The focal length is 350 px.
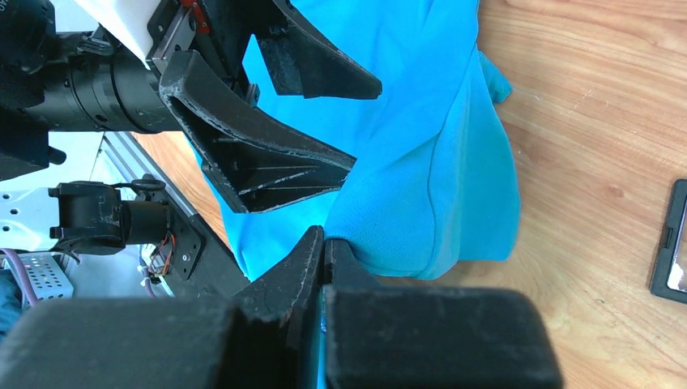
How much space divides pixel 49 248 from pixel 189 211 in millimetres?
160

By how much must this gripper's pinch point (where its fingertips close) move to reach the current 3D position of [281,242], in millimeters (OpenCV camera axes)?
(-57, 36, 224)

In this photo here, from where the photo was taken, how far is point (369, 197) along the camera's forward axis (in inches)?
5.69

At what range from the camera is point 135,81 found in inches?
6.89

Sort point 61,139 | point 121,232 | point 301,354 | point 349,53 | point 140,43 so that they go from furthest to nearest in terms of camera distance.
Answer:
point 61,139 > point 121,232 > point 349,53 > point 140,43 > point 301,354

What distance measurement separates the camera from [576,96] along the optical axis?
0.781ft

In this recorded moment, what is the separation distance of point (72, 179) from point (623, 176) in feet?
2.805

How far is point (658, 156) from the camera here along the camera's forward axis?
0.694ft

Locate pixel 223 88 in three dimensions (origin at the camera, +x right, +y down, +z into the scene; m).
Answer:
(-0.049, -0.044, 0.146)

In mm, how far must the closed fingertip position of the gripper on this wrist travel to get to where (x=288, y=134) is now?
53

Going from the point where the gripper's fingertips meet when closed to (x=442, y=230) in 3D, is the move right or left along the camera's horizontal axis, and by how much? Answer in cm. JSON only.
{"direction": "right", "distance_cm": 5.2}

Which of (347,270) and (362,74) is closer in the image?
(347,270)

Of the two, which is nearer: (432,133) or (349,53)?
(432,133)

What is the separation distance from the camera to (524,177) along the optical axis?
254 mm

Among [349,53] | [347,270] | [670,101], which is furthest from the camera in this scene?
[349,53]

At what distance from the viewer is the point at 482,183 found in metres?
0.223

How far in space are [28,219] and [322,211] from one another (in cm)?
31.0

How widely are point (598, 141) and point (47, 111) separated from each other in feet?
1.099

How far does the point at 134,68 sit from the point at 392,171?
139mm

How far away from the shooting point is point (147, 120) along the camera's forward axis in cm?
18.8

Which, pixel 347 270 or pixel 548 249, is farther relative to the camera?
pixel 548 249

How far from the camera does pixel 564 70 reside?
0.798 ft

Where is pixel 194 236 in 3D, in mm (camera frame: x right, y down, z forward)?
(-200, 60, 475)

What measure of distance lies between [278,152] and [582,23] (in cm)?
23.0

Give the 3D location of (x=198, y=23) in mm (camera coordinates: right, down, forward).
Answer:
(-67, -80, 163)

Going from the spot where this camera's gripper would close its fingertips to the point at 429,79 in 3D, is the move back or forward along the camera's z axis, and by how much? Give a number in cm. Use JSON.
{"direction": "forward", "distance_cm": 5.4}

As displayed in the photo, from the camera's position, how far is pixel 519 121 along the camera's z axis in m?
0.258
